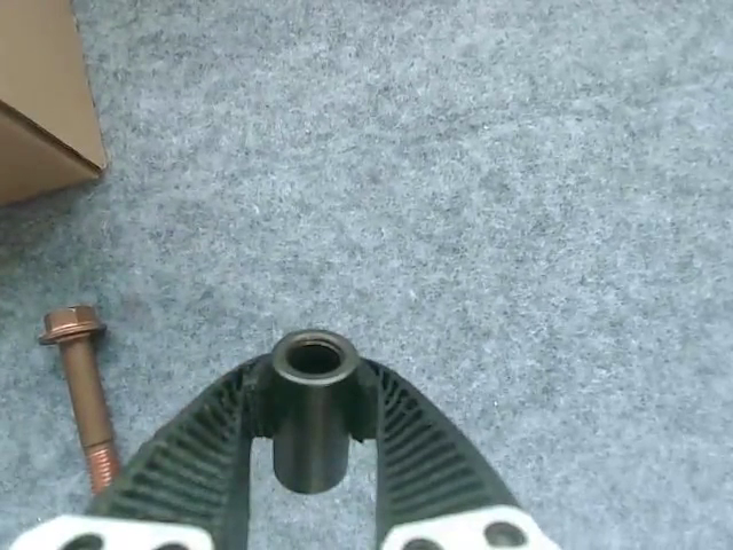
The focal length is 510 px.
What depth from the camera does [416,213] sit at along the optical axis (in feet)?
0.589

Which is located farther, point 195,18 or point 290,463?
point 195,18

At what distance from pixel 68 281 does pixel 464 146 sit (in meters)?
0.148

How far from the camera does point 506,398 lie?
0.168 m

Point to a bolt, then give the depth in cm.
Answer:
(80, 390), 16.8 cm

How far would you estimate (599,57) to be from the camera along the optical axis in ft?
0.608

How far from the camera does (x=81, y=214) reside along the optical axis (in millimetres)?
187

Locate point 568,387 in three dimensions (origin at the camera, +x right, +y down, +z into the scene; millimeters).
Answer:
(63, 36, 168)

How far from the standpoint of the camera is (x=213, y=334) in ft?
0.580

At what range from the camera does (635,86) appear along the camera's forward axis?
0.183 meters

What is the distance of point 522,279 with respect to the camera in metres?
0.174

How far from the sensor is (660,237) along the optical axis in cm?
17.4

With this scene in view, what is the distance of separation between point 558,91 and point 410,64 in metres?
0.054

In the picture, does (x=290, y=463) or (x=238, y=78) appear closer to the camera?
(x=290, y=463)

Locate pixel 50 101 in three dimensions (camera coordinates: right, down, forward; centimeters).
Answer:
(-10.2, -5.5, 16.3)

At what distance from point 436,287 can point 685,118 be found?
105mm

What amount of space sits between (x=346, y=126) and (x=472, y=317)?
0.267ft

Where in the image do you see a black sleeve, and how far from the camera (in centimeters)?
(310, 403), 11.0 centimeters
